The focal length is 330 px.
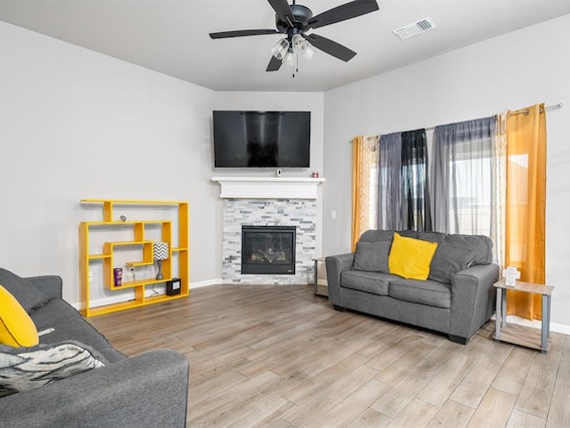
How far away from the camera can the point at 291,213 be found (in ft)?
16.8

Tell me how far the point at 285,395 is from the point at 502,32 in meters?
4.00

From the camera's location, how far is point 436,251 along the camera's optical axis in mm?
3526

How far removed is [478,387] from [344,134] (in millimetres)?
3612

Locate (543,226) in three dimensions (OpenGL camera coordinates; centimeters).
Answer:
(246, -12, -321)

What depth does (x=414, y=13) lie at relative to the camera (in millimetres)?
3082

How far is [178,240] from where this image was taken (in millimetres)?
4698

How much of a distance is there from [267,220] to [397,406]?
3.42m

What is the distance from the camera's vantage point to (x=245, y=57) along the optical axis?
13.2 feet

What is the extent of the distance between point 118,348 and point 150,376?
6.62 feet

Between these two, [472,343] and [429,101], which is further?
[429,101]

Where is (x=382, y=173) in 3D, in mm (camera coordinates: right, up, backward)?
(1290, 537, -4400)

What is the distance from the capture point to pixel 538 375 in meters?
2.39

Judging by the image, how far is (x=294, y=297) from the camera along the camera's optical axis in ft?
14.3

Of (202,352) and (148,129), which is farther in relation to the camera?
(148,129)

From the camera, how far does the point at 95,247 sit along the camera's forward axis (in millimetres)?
3891

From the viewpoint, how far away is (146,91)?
4324 mm

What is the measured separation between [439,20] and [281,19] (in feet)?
5.73

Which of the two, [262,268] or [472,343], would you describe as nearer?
[472,343]

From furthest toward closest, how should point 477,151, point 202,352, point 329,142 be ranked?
point 329,142 → point 477,151 → point 202,352

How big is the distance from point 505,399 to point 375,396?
80 cm

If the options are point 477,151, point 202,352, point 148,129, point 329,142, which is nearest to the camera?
point 202,352

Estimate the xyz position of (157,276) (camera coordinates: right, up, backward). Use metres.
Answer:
(-1.68, -0.82, -4.30)
